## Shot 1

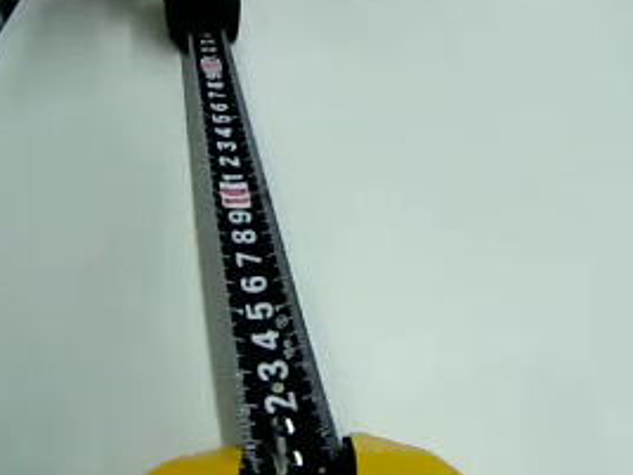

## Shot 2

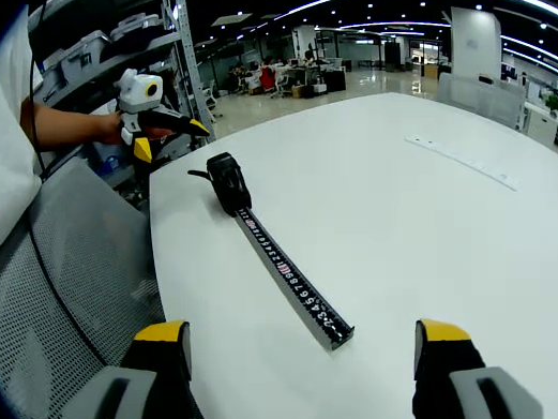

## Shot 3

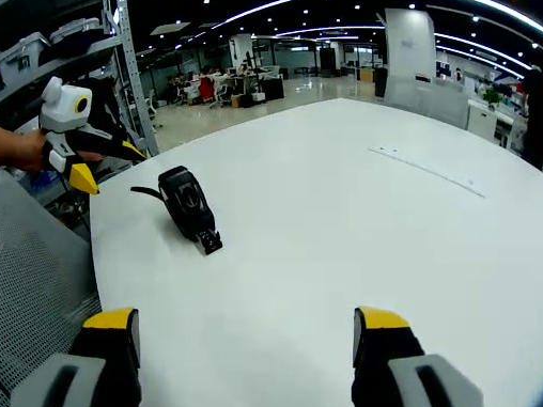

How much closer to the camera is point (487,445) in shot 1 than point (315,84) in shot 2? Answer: 4216 mm.
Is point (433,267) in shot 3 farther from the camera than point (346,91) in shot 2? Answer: No.
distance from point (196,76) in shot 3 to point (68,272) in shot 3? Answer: About 6223 mm.
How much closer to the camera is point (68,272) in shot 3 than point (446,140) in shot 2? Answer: 250 mm.
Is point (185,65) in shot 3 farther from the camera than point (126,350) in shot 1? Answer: Yes.
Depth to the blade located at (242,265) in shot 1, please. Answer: About 163 mm.
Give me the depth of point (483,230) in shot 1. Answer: About 187 mm.
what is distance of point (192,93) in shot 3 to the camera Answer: About 4957 mm.
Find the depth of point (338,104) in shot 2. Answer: About 821 mm.
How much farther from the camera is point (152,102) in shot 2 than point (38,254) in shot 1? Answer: 168 mm.
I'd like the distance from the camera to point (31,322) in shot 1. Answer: About 155 mm.
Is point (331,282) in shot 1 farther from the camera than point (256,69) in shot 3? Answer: No.
